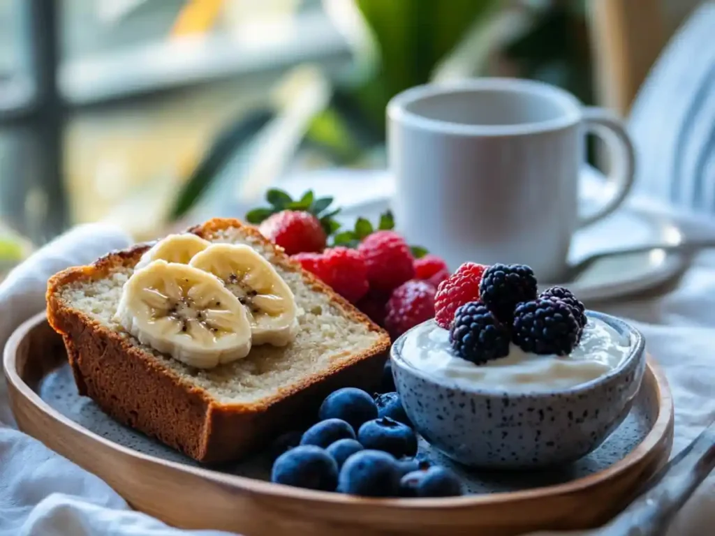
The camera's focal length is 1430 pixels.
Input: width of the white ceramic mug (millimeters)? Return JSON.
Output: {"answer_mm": 94}
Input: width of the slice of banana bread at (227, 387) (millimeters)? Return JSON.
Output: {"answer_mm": 98}
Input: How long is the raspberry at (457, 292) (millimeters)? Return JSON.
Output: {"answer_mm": 22}
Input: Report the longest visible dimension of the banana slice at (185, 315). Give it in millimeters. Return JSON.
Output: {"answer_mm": 43}
